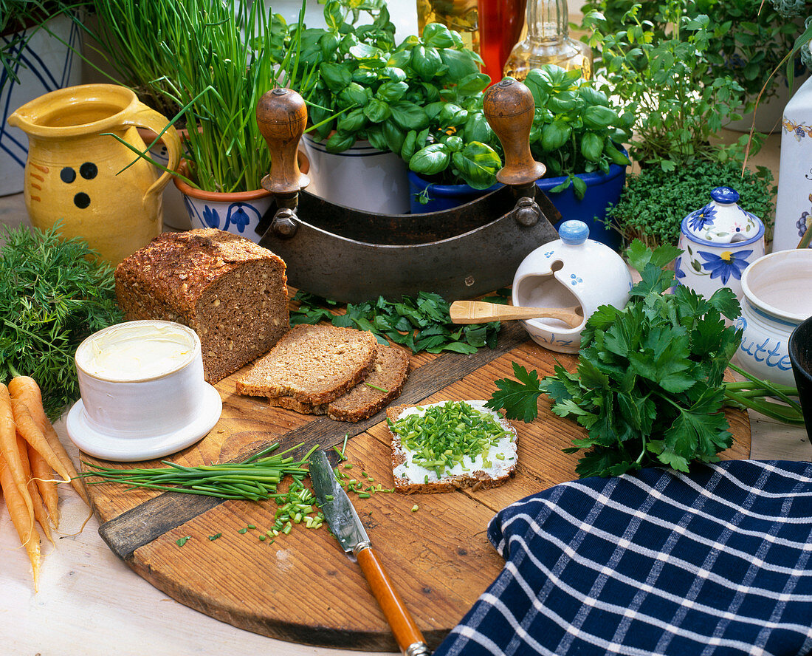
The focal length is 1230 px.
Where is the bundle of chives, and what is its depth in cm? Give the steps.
Position in the image: (213, 477)
Edges: (77, 477), (306, 472)
Size in the image = √((306 - 77)² + (477 - 472)²) = 229 px
Actual size ≈ 20.0 cm
Distance = focal length · actual size / size in the image = 1230 · 20.0 / 229 = 107.4 cm
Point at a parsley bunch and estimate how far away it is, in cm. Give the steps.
Position in the image: (642, 377)
Edges: (567, 450), (732, 293)
Size in the image = √((732 - 567)² + (450 - 293)²) = 228 px
Actual size ≈ 19.4 cm
Distance = focal length · actual size / size in the image = 1230 · 19.4 / 228 = 104.7 cm
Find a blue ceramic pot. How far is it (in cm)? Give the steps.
Position in the image: (561, 200)
Edges: (410, 192), (615, 203)
Size in the image = √((615 - 410)² + (203 - 192)²) = 205 px
Actual size ≈ 22.3 cm
Distance = focal length · actual size / size in the image = 1230 · 22.3 / 205 = 133.8 cm
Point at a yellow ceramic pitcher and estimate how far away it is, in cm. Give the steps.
Position in the image: (94, 168)
Edges: (60, 89), (131, 252)
Size in the image = √((131 - 60)² + (252 - 89)²) = 178 px
Actual size ≈ 18.8 cm
Distance = focal length · actual size / size in the image = 1230 · 18.8 / 178 = 129.9 cm
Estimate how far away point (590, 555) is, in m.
0.973
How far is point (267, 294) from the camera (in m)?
1.223
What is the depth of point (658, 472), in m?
1.032
